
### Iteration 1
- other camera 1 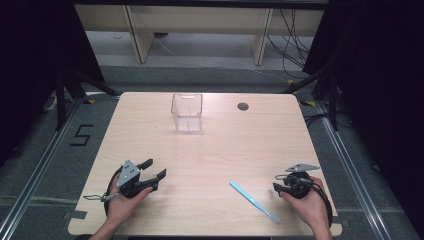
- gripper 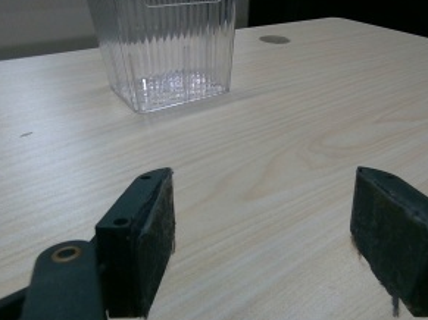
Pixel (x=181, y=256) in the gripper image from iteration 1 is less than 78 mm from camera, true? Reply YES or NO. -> NO.
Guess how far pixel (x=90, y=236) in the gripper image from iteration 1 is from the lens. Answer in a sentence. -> The depth of pixel (x=90, y=236) in the gripper image from iteration 1 is 164 mm.

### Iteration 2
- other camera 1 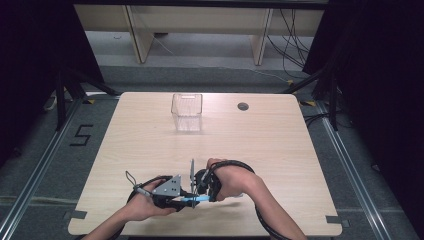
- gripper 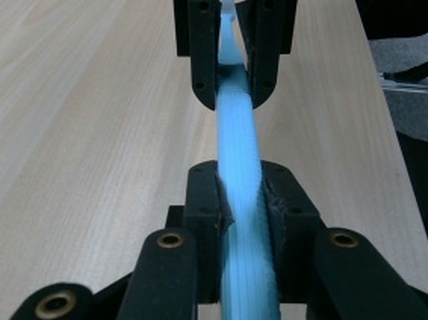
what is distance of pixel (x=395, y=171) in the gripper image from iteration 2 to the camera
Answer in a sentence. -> Seen from the camera, pixel (x=395, y=171) in the gripper image from iteration 2 lies at a depth of 166 mm.
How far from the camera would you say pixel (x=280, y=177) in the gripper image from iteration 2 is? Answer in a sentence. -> The depth of pixel (x=280, y=177) in the gripper image from iteration 2 is 89 mm.
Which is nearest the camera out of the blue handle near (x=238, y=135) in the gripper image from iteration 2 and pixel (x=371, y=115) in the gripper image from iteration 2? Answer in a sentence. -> Weighing the blue handle near (x=238, y=135) in the gripper image from iteration 2 against pixel (x=371, y=115) in the gripper image from iteration 2 for camera distance, the nearer is the blue handle near (x=238, y=135) in the gripper image from iteration 2.
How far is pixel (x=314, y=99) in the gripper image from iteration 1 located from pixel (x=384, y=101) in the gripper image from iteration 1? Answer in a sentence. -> distance from pixel (x=314, y=99) in the gripper image from iteration 1 to pixel (x=384, y=101) in the gripper image from iteration 1 is roughly 70 mm
